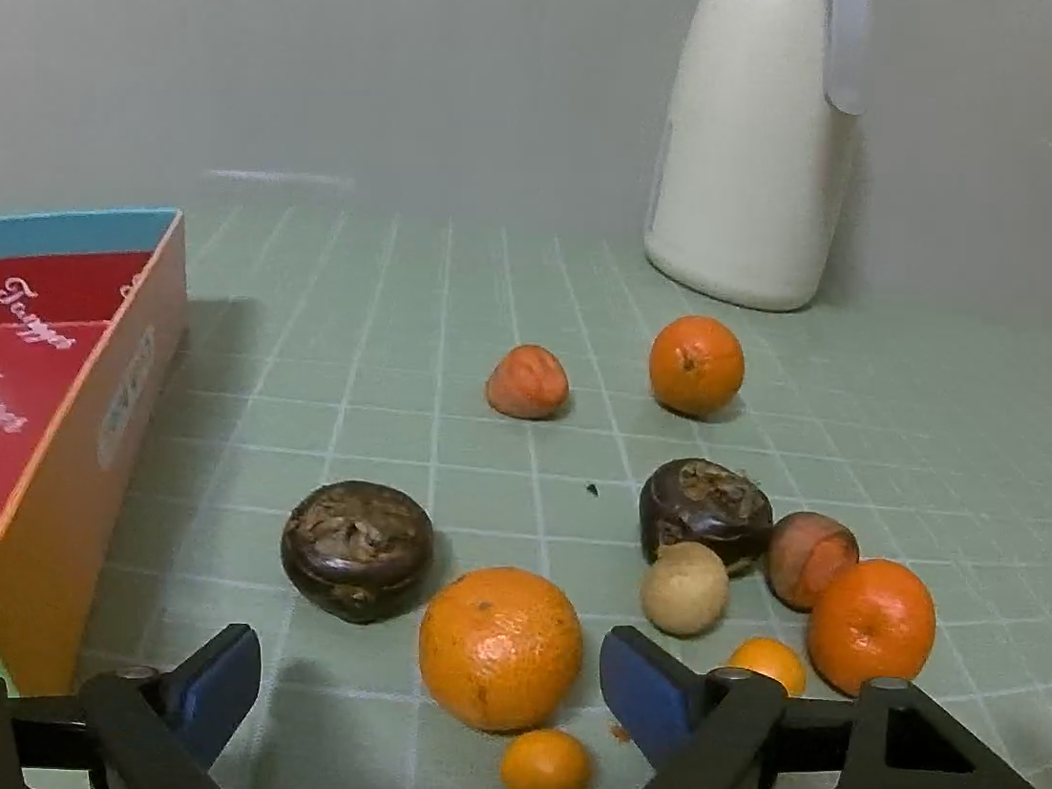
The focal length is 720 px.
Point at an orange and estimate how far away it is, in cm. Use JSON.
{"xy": [497, 631], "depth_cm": 15.4}
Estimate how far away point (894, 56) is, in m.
0.414
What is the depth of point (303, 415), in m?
0.278
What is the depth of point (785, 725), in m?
0.086
